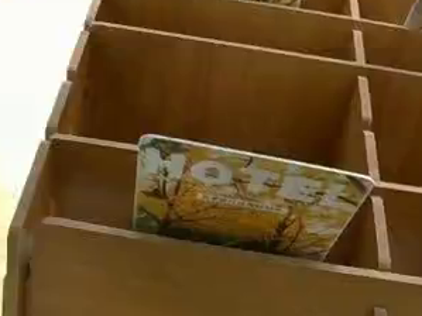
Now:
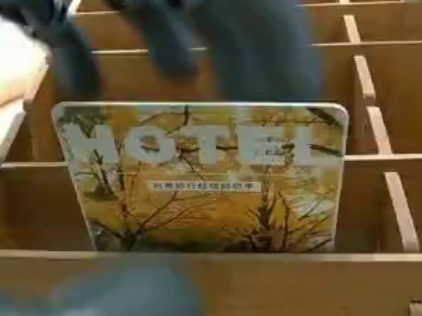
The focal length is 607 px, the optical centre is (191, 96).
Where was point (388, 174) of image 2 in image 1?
[375, 198]
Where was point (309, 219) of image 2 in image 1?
[315, 236]
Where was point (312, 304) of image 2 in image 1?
[303, 297]
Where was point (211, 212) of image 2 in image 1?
[239, 219]
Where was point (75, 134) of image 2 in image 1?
[153, 155]
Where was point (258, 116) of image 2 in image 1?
[306, 172]
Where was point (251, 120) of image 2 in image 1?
[300, 173]
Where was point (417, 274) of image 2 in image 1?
[385, 288]
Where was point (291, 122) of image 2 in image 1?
[329, 180]
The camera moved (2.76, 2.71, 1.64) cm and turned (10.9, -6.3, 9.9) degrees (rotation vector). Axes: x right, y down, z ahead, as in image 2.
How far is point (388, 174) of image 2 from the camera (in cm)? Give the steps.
Same point in image 1: (375, 198)
Lens distortion: small
Corrected for the turn = (375, 198) rotated by (-10.9, 6.3, -9.9) degrees = (489, 286)
Parallax in y = 286 - 174 = 112 px
Pixels from centre = 286 - 96 = 190 px
Depth = (focal length * move down - pixels from centre * move ahead) / parallax = (607 * 2.71 - 190 * 1.64) / 112 = (1644.97 - 311.6) / 112 = 1333.37 / 112 = 11.9 cm
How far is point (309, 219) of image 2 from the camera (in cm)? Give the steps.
Same point in image 1: (315, 236)
Lens distortion: small
Corrected for the turn = (315, 236) rotated by (-10.9, 6.3, -9.9) degrees = (432, 339)
Parallax in x = 432 - 309 = 123 px
Pixels from centre = 432 - 191 = 241 px
Depth = (focal length * move right - pixels from centre * move ahead) / parallax = (607 * 2.76 - 241 * 1.64) / 123 = (1675.32 - 395.24) / 123 = 1280.08 / 123 = 10.4 cm
